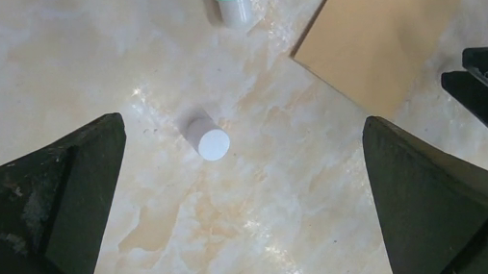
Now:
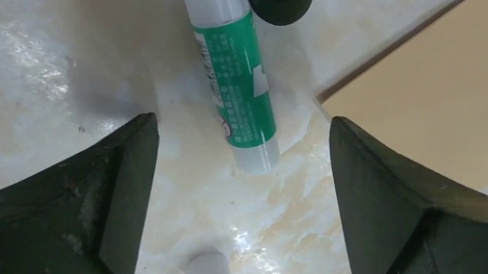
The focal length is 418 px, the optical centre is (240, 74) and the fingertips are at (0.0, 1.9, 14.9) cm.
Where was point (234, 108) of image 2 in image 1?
out of view
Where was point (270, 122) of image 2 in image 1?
out of view
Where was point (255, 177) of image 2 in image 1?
[234, 46]
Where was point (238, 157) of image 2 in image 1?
[225, 11]
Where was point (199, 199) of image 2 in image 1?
[196, 64]
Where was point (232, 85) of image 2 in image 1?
out of view
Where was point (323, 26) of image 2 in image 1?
out of view
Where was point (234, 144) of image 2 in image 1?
out of view
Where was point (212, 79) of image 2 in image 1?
out of view
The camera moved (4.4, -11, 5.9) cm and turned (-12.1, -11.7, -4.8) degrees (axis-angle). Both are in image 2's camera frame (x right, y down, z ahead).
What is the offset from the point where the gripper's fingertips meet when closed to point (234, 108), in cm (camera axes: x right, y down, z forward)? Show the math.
In image 1: out of view, so can't triangulate
Depth ~ 13.9 cm
Right of the camera = (x - centre x) * depth / focal length = (234 - 240) * 13.9 / 418 = -0.2 cm
Down from the camera = (y - centre y) * depth / focal length = (108 - 74) * 13.9 / 418 = 1.1 cm
From the fingertips = (right, down, depth) - fingertips = (-0.2, 1.1, 13.9) - (0.0, 1.9, 14.9) = (-0.2, -0.8, -1.0) cm
Would the fingertips close on that exact spot? maybe
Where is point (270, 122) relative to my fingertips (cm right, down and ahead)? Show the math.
In image 1: out of view, so can't triangulate
Depth ~ 14.6 cm
Right of the camera = (x - centre x) * depth / focal length = (270 - 240) * 14.6 / 418 = 1.0 cm
Down from the camera = (y - centre y) * depth / focal length = (122 - 74) * 14.6 / 418 = 1.7 cm
From the fingertips = (right, down, depth) - fingertips = (1.0, 1.7, 14.6) - (0.0, 1.9, 14.9) = (1.0, -0.2, -0.3) cm
Would the fingertips close on that exact spot? yes
